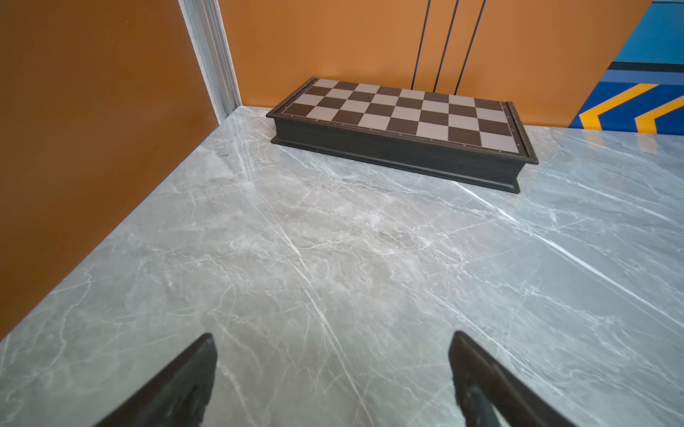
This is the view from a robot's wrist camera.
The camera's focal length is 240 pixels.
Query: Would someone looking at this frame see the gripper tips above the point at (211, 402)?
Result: Yes
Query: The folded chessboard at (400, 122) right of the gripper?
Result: Yes
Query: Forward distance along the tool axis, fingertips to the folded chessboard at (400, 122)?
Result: Approx. 10.2 in
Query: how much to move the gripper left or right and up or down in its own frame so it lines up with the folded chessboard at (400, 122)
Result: Right by 3.3 in; up by 1.7 in
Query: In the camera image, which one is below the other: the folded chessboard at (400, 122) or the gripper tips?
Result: The gripper tips
